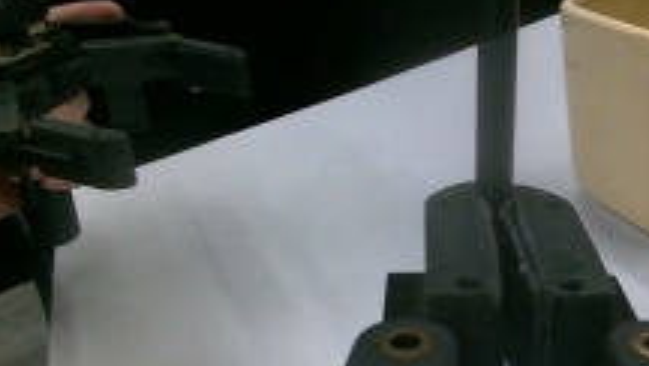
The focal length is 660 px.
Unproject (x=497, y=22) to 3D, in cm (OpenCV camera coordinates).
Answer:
(2.1, -2.0, 7.9)

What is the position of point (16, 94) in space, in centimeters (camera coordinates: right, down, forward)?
(-12.5, -3.6, 29.5)

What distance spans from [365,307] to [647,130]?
15.8cm

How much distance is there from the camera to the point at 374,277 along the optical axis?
1.125 feet

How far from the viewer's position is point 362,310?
0.323 m

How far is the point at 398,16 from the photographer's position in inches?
34.52

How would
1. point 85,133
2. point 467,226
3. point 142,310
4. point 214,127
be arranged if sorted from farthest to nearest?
1. point 214,127
2. point 142,310
3. point 85,133
4. point 467,226

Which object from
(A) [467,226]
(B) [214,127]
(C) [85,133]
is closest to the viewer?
(A) [467,226]

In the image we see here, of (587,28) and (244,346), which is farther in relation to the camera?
(244,346)

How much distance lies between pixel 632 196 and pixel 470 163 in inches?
4.95

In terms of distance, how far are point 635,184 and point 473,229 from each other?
0.810 feet

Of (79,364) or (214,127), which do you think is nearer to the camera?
(79,364)

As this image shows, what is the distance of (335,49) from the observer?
87.3 centimetres

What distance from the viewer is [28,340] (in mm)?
1455

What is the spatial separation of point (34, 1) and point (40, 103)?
48mm

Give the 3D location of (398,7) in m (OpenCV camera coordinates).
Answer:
(0.101, -0.234, 0.872)

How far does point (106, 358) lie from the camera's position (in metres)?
0.355

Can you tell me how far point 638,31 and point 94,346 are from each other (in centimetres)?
31.0

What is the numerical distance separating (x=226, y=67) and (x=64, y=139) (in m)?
0.104

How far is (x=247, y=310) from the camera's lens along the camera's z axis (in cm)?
35.2

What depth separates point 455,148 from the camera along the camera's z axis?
1.411 ft

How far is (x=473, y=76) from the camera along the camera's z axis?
20.29 inches

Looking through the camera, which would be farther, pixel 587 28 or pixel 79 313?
pixel 79 313
